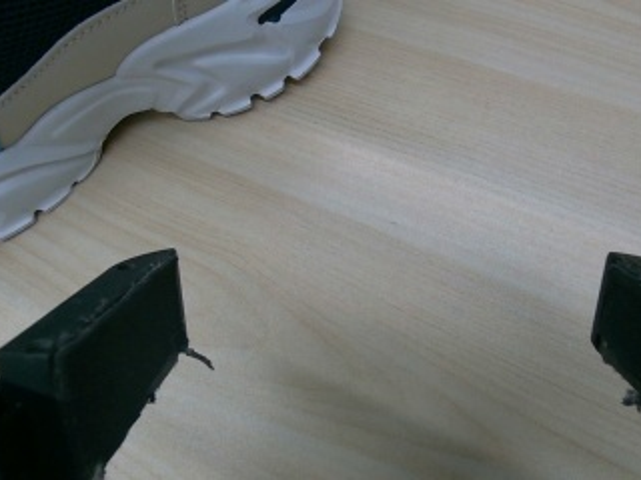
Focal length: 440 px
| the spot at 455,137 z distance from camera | 6.1 inches |
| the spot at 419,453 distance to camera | 4.7 inches |
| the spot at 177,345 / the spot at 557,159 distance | 5.3 inches |
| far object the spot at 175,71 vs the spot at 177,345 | the spot at 175,71 |
